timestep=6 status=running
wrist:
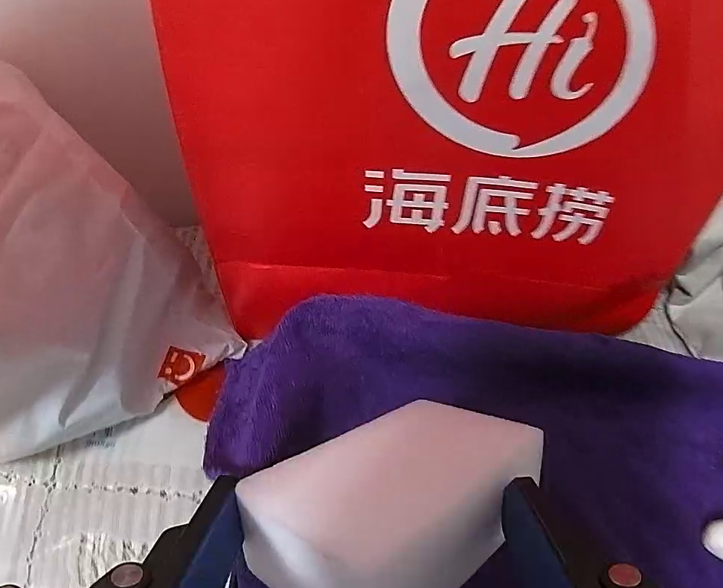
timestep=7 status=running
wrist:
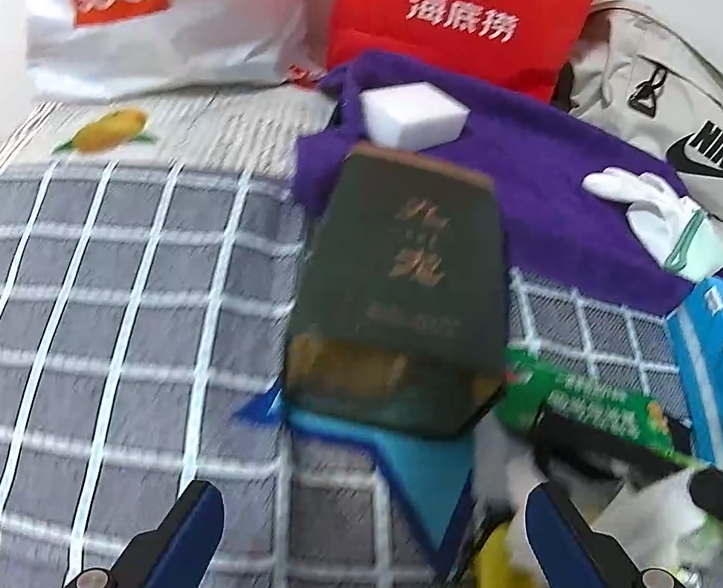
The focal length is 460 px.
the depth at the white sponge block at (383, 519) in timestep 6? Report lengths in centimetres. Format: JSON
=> {"result_cm": 9.0}
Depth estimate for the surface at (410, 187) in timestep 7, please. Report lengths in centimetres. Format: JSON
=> {"result_cm": 20.1}
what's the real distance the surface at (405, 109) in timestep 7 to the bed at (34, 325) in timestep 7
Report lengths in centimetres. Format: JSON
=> {"result_cm": 27.2}
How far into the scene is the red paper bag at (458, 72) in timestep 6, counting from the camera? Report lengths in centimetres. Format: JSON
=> {"result_cm": 12.6}
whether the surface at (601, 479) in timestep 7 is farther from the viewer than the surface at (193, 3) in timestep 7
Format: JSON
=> {"result": false}
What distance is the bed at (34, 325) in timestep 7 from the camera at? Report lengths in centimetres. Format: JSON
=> {"result_cm": 19.0}
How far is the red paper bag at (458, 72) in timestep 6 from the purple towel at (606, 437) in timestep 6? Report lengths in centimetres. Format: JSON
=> {"result_cm": 17.6}
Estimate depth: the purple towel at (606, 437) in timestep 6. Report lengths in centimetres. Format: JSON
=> {"result_cm": 19.2}
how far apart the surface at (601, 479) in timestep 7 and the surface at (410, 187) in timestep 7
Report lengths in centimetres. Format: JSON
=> {"result_cm": 15.7}
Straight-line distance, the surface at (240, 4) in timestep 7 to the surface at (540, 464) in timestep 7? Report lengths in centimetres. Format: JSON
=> {"result_cm": 35.8}
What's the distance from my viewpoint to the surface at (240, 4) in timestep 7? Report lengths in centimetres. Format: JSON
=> {"result_cm": 29.0}
